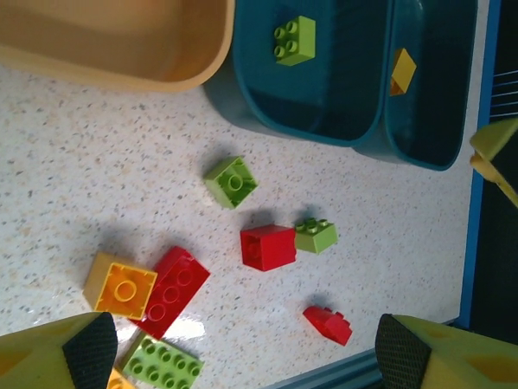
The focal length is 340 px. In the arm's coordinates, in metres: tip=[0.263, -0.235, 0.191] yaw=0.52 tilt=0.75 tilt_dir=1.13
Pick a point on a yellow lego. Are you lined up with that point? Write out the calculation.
Yellow lego: at (118, 286)
Spot straight below the gripper: (94, 241)
Gap right in the image ≈ 0.006 m
Gap up in the image ≈ -0.024 m
Image right, in the arm's axes = (cos(yaw), sin(yaw)) = (cos(0.52), sin(0.52)) = (0.868, 0.497)
Image up, in the arm's axes = (-sin(yaw), cos(yaw)) = (-0.497, 0.868)
Move = gap right × image right + gap up × image up = 0.006 × (0.868, 0.497) + (-0.024) × (-0.497, 0.868) = (0.017, -0.018) m
New position = tip + move = (0.263, -0.235) + (0.017, -0.018) = (0.280, -0.253) m
Distance to move = √(0.017² + (-0.018)²) = 0.025 m
Lined up (within 0.02 m)? 0.025 ≥ 0.02, so no
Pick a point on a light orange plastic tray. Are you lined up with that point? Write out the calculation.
Light orange plastic tray: at (143, 45)
Spot straight below the gripper: (94, 241)
Gap right in the image ≈ 0.036 m
Gap up in the image ≈ 0.141 m
Image right, in the arm's axes = (cos(yaw), sin(yaw)) = (cos(0.52), sin(0.52)) = (0.868, 0.497)
Image up, in the arm's axes = (-sin(yaw), cos(yaw)) = (-0.497, 0.868)
Move = gap right × image right + gap up × image up = 0.036 × (0.868, 0.497) + 0.141 × (-0.497, 0.868) = (-0.039, 0.140) m
New position = tip + move = (0.263, -0.235) + (-0.039, 0.140) = (0.224, -0.095) m
Distance to move = √((-0.039)² + 0.140²) = 0.145 m
Lined up (within 0.02 m)? 0.145 ≥ 0.02, so no
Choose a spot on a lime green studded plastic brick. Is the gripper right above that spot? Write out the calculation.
Lime green studded plastic brick: at (296, 36)
Spot straight below the gripper: (94, 241)
Gap right in the image ≈ 0.160 m
Gap up in the image ≈ 0.167 m
Image right, in the arm's axes = (cos(yaw), sin(yaw)) = (cos(0.52), sin(0.52)) = (0.868, 0.497)
Image up, in the arm's axes = (-sin(yaw), cos(yaw)) = (-0.497, 0.868)
Move = gap right × image right + gap up × image up = 0.160 × (0.868, 0.497) + 0.167 × (-0.497, 0.868) = (0.056, 0.224) m
New position = tip + move = (0.263, -0.235) + (0.056, 0.224) = (0.319, -0.011) m
Distance to move = √(0.056² + 0.224²) = 0.231 m
Lined up (within 0.02 m)? 0.231 ≥ 0.02, so no
